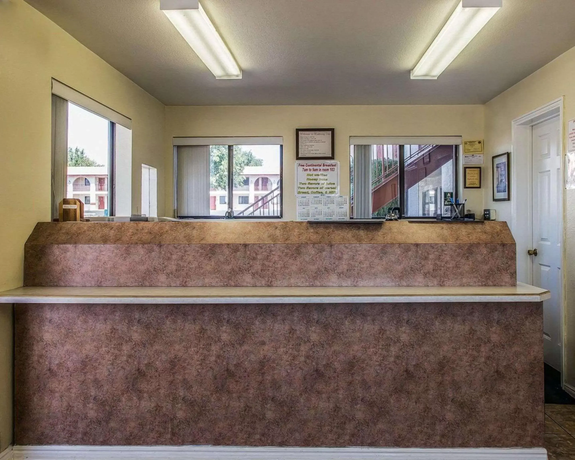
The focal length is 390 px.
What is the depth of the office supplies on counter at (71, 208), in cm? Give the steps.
Edge pixels: (53, 220), (84, 219)
Physical size: about 19.7 cm
Apparent size = sqrt((84 - 53)^2 + (220 - 219)^2) = 31 px
Depth = focal length * physical size / apparent size = 390 * 19.7 / 31 = 247.8 cm
